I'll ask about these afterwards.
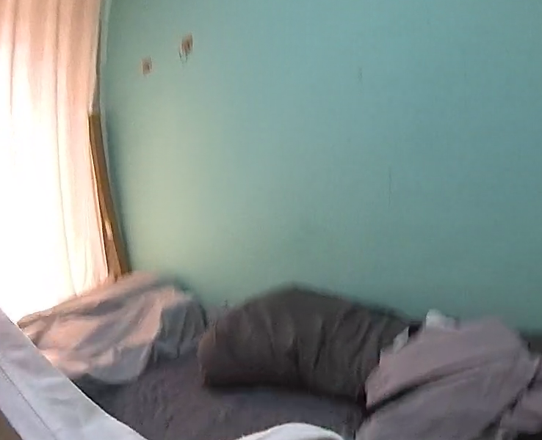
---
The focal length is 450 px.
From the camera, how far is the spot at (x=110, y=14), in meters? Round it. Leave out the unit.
2.1

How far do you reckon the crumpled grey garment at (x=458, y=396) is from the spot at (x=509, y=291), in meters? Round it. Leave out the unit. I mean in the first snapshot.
0.5

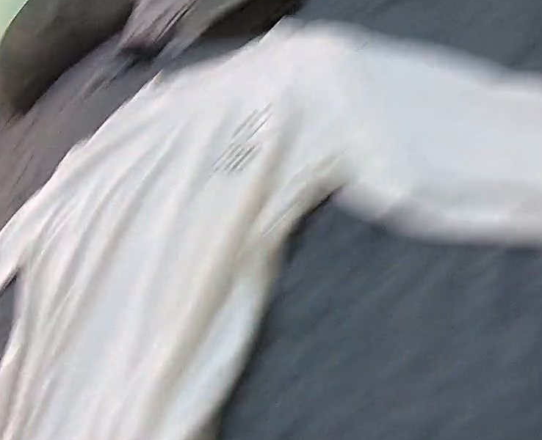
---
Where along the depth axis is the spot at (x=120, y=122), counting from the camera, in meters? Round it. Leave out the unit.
0.6

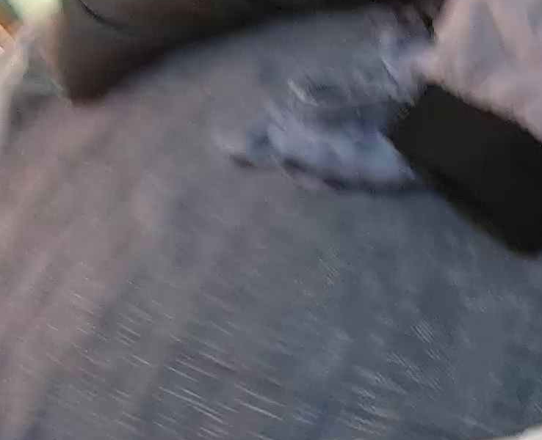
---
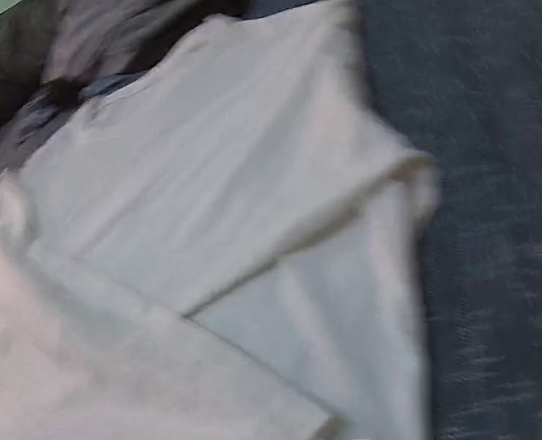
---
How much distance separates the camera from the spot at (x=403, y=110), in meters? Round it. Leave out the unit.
0.3

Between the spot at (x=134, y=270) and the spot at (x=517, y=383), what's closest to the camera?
spot at (x=517, y=383)

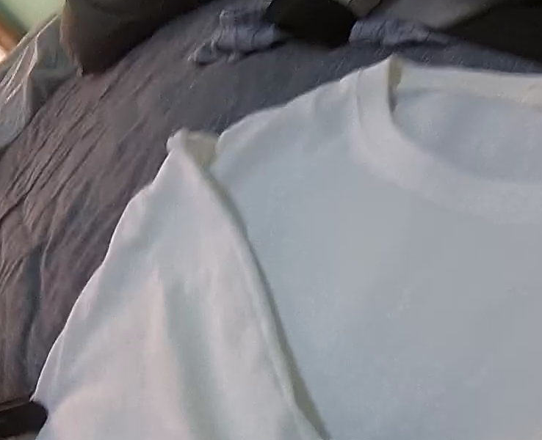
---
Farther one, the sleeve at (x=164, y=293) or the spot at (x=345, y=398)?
sleeve at (x=164, y=293)

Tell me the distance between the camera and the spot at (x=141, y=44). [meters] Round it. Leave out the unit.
0.7

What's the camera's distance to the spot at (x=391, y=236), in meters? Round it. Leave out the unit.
0.2

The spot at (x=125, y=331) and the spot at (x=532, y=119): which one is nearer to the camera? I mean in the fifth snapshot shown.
spot at (x=532, y=119)

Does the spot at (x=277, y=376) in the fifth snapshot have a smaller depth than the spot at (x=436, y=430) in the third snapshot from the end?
No

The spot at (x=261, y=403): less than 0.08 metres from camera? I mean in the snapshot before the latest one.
No

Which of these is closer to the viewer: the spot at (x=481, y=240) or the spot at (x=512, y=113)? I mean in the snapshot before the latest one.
spot at (x=481, y=240)

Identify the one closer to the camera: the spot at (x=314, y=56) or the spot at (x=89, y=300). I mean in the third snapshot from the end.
spot at (x=89, y=300)

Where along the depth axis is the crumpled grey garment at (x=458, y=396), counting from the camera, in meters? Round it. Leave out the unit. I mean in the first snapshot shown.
0.8

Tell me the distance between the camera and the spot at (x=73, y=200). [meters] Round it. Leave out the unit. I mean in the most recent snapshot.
0.4

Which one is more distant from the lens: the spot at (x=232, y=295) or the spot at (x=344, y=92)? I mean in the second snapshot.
spot at (x=344, y=92)

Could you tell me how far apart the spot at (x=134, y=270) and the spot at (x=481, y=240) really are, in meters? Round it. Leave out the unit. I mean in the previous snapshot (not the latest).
0.2

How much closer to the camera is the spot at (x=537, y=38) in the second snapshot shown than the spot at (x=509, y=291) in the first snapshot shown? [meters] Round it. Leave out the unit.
0.8

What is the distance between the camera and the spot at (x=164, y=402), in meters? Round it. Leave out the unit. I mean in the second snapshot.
0.3

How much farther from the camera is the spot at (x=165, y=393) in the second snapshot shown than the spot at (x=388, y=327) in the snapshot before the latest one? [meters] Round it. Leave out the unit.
0.1

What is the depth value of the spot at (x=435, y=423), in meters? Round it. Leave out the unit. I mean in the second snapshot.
0.2

